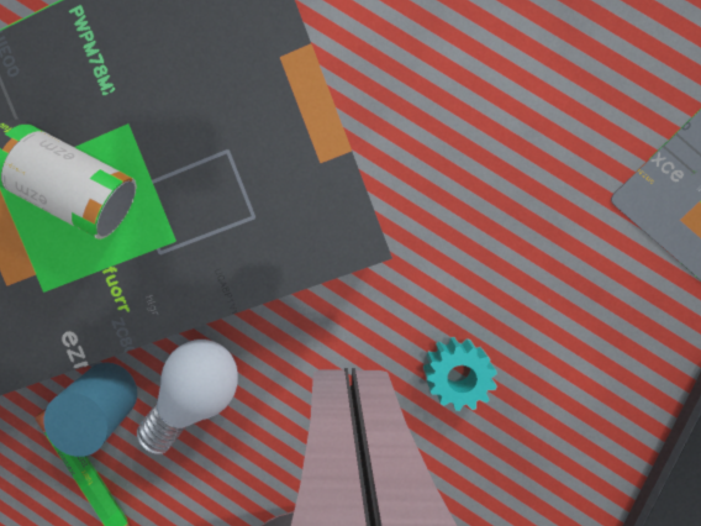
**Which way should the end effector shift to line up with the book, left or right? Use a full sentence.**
Compared with the jaws, the book is off to the left.

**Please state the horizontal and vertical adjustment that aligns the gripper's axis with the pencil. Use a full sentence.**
Aiming the tool tip at the pencil without moving forward requires 10.4 centimeters left and 14.8 centimeters down.

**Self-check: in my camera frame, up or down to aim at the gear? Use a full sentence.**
Going by the hand-eye camera, the hand must shift toward the gear down.

